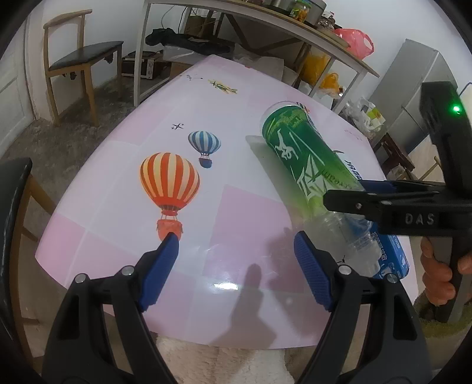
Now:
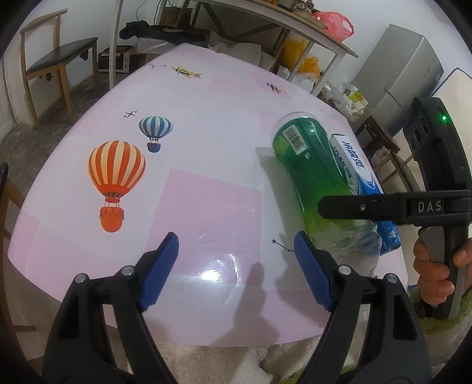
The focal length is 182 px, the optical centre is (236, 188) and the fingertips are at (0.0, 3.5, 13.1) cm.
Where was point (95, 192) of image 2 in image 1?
[149, 202]
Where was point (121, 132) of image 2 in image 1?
[170, 144]
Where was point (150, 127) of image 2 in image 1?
[199, 142]
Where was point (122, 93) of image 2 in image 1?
[164, 103]
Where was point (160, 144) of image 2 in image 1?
[211, 160]
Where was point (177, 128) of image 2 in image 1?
[224, 144]
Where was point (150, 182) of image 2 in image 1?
[206, 197]
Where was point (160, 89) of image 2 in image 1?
[202, 103]
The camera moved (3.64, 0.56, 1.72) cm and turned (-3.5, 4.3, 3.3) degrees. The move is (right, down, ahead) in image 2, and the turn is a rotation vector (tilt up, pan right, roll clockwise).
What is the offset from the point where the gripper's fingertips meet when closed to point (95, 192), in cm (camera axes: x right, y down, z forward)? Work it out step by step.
Same point in image 1: (149, 202)
Lens distortion: too large to triangulate
Depth ~ 12.2 cm
Right of the camera ~ -12.2 cm
Down from the camera ~ 0.3 cm
From the fingertips = (right, down, depth) - fingertips = (-12.2, 0.3, 12.2) - (0.0, 3.5, 13.1) = (-12.2, -3.2, -0.9) cm
If I closed now, would that point be between the fingertips? no
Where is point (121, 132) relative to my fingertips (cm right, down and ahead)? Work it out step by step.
Same point in image 1: (170, 144)
Lens distortion: too large to triangulate
Depth ~ 16.5 cm
Right of the camera ~ -12.8 cm
Down from the camera ~ -6.2 cm
From the fingertips = (right, down, depth) - fingertips = (-12.8, -6.2, 16.5) - (0.0, 3.5, 13.1) = (-12.8, -9.7, 3.4) cm
If I closed now, would that point be between the fingertips? no
